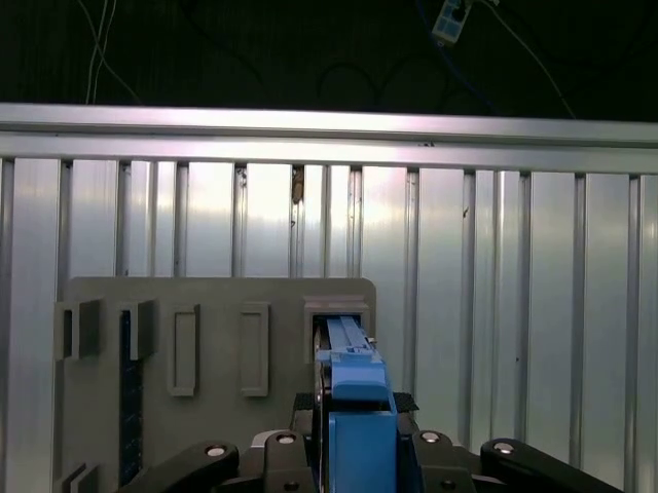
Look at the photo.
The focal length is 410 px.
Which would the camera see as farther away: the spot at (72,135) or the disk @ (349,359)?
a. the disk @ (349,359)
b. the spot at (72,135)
b
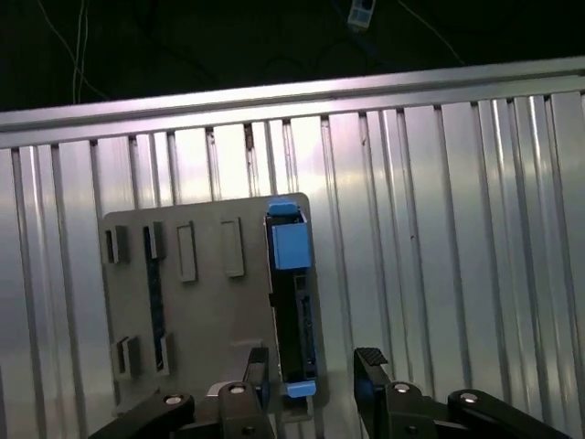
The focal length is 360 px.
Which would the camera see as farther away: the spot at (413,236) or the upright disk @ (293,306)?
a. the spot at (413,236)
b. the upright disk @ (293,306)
a
